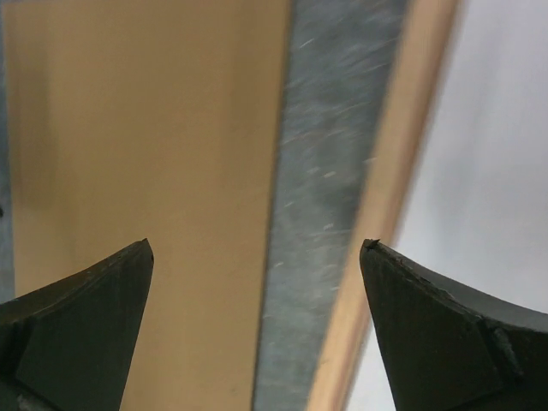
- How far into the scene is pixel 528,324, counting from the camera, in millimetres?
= 69
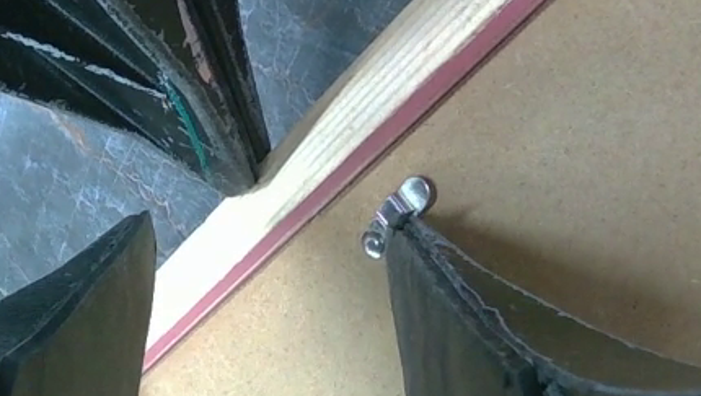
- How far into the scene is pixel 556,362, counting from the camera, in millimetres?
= 77
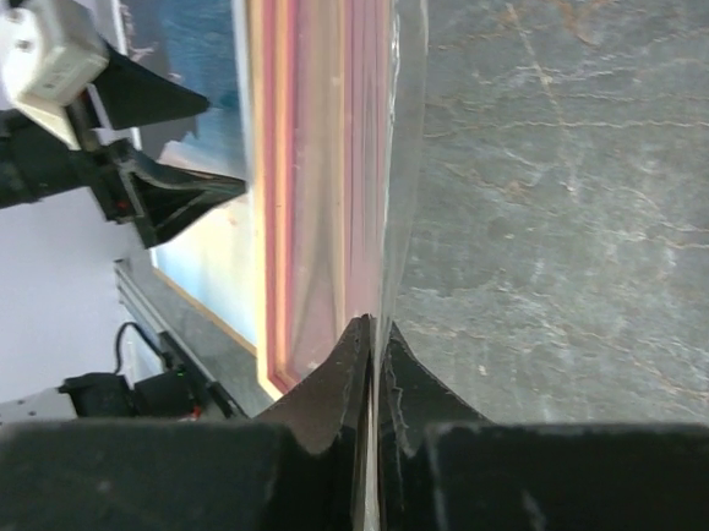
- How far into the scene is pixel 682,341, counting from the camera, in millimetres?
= 187
